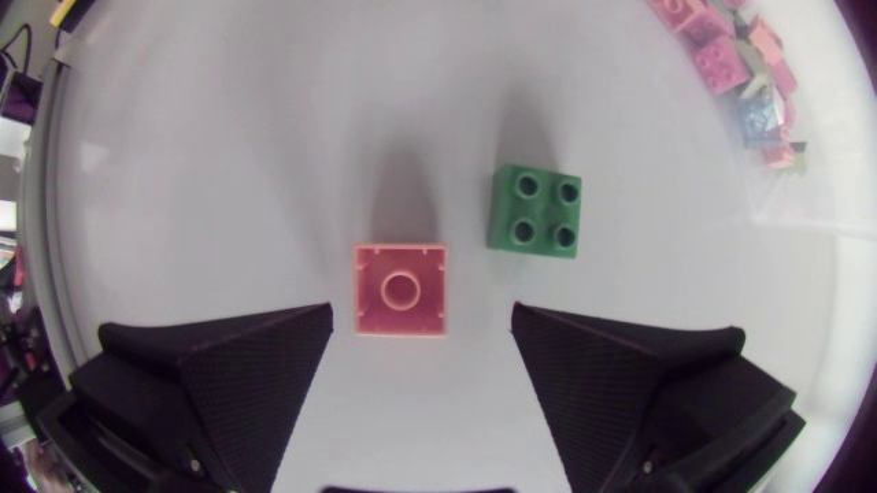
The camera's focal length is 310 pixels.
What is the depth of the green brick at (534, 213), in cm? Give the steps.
True span ~ 3.1 cm
Edges: (530, 254), (540, 168)
Span in the image = sqrt((540 - 530)**2 + (254 - 168)**2) = 87 px
Distance = focal length * true span / span in the image = 310 * 3.1 / 87 = 11.0 cm
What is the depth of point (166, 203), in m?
0.123
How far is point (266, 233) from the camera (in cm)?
12.3
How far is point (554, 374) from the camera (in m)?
0.075
